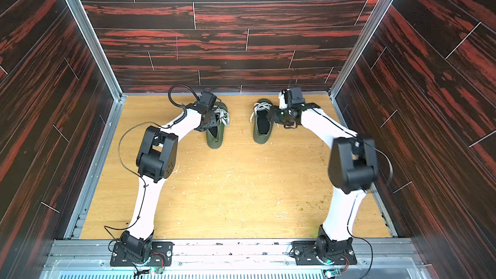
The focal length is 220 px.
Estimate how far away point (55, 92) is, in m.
0.785
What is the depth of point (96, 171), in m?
0.973
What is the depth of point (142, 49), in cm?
103.8
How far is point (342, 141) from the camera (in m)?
0.534
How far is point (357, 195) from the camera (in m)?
0.556
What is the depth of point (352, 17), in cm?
92.7
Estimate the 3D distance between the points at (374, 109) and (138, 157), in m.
0.945
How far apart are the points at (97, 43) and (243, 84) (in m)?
0.724
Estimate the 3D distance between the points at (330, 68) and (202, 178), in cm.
83.8
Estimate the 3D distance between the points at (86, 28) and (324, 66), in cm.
110.7
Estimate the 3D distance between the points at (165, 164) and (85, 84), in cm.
62.4
